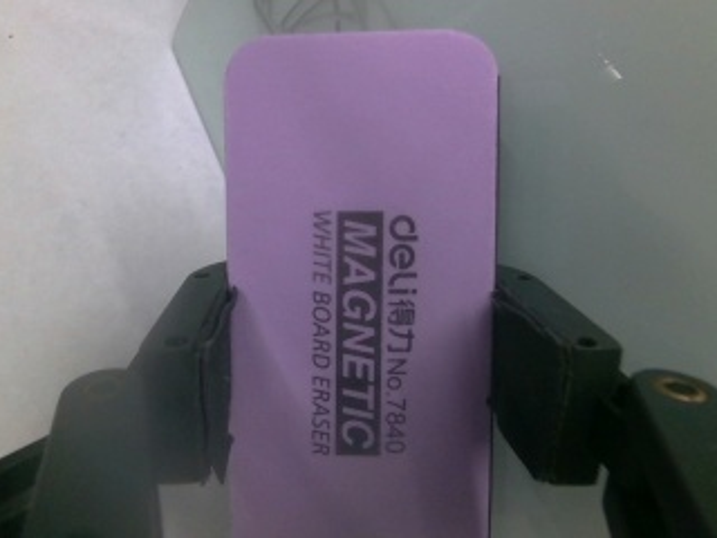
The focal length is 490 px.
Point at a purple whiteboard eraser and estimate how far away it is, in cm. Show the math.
Location: (361, 115)
Endpoints: (231, 284), (491, 284)
Size in the image = 491 − 231 = 260 px
Real size ≈ 4.6 cm
Depth = focal length × real size ÷ size in the image = 490 × 4.6 ÷ 260 = 8.7 cm
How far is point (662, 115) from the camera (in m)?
0.08
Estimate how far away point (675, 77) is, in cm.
8.2
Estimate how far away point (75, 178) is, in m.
0.17
